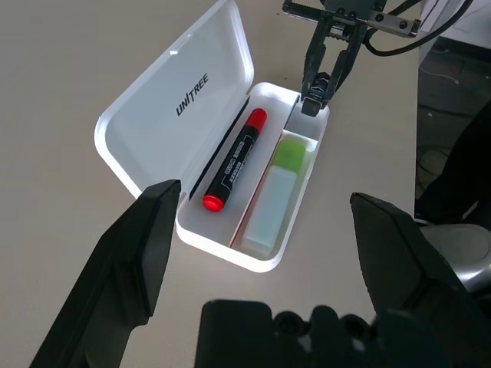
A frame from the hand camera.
width of the black marker at (238,159): 1.6 cm
the black marker at (238,159) z-depth: 26.6 cm
camera depth of the lime-green highlighter at (276,193): 25.9 cm
